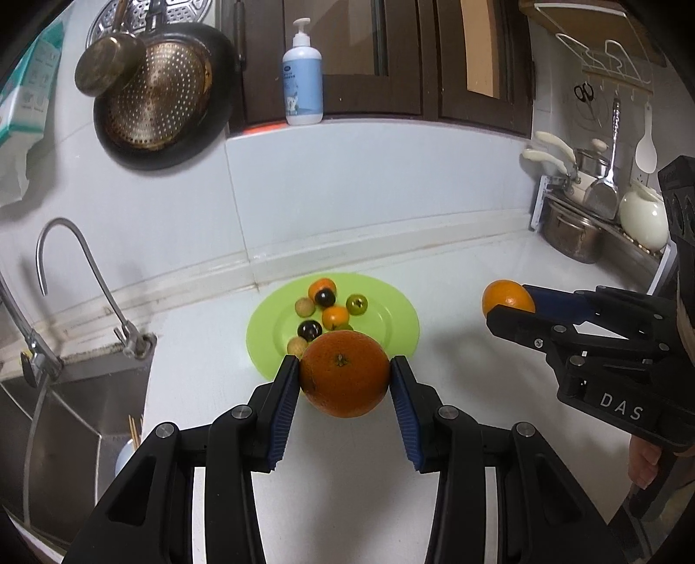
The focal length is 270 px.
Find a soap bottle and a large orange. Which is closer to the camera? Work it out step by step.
Soap bottle: at (302, 77), depth ≈ 28.6 cm
Large orange: at (343, 367), depth ≈ 10.0 cm
Depths: 10.0 < 28.6
Closer to the camera: large orange
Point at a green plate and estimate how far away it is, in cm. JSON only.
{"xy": [389, 320], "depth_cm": 34.5}
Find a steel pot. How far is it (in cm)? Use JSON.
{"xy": [568, 234], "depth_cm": 46.6}
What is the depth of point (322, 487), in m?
0.191
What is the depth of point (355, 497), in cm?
18.2
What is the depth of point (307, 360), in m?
0.106
